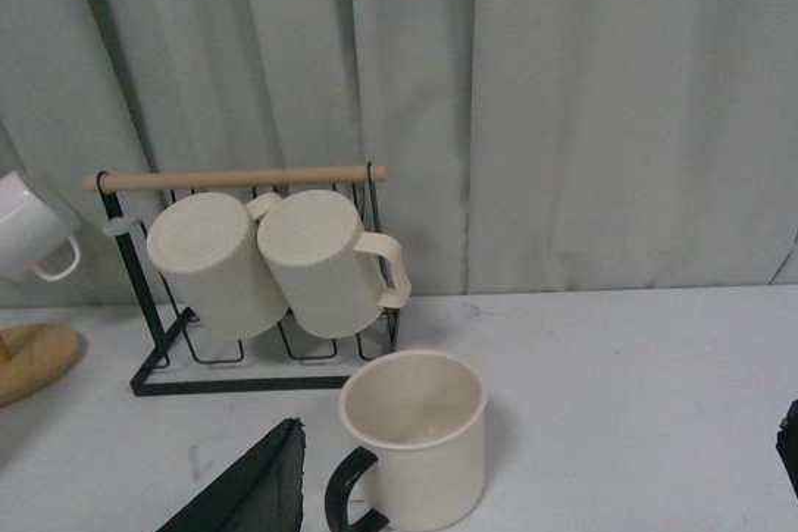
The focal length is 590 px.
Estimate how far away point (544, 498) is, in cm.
40.6
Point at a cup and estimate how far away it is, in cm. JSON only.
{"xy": [413, 404], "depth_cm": 43.6}
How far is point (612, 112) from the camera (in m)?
0.514
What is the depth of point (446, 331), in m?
0.584
